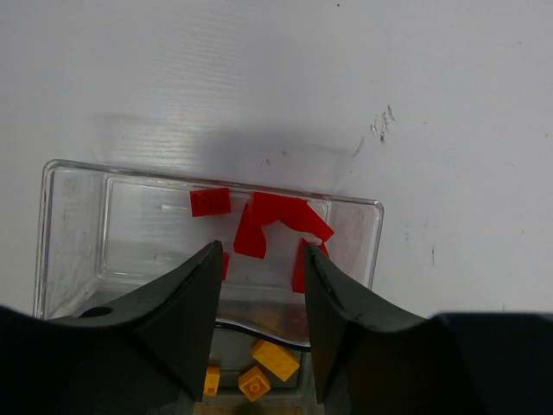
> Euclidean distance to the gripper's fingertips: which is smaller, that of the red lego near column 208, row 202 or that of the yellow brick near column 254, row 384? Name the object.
red lego
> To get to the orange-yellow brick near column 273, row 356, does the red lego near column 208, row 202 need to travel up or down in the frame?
down
